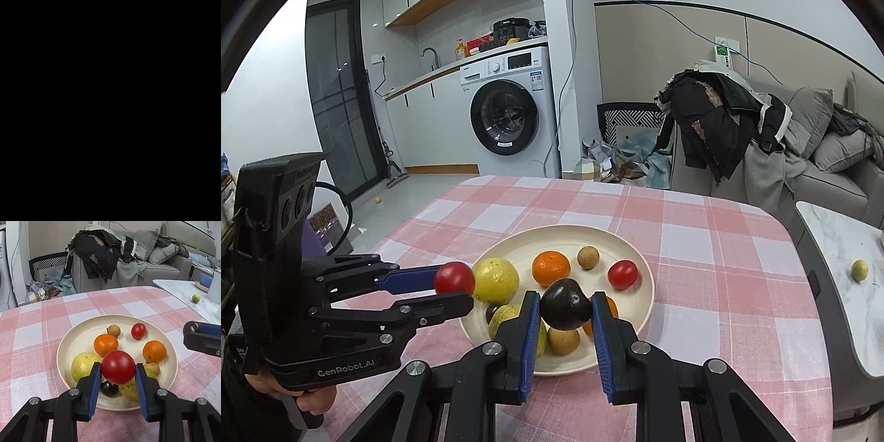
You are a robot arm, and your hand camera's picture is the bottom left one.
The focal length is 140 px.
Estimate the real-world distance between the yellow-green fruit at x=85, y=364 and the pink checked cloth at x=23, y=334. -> around 20.0 centimeters
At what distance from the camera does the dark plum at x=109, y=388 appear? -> around 16.2 centimeters
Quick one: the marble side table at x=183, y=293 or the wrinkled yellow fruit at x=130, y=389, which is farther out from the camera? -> the marble side table
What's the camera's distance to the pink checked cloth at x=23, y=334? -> around 25.1 centimeters
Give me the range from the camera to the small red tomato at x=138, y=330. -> around 25.3 centimeters
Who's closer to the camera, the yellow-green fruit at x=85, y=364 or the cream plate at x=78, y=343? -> the yellow-green fruit
